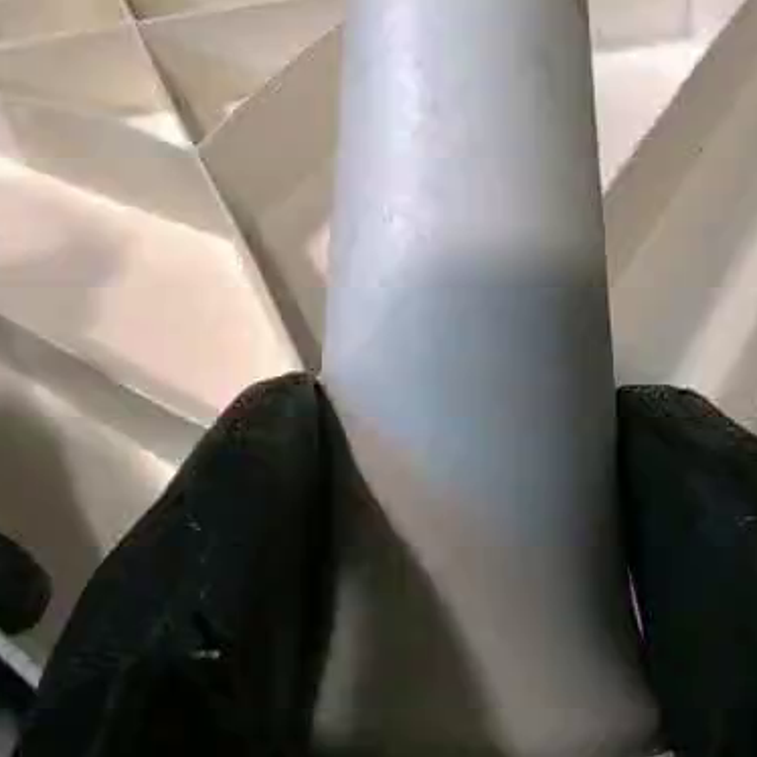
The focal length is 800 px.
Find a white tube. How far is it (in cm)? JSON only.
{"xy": [480, 677], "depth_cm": 8.6}
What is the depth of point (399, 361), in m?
0.098
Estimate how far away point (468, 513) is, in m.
0.090
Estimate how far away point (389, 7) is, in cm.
11.2
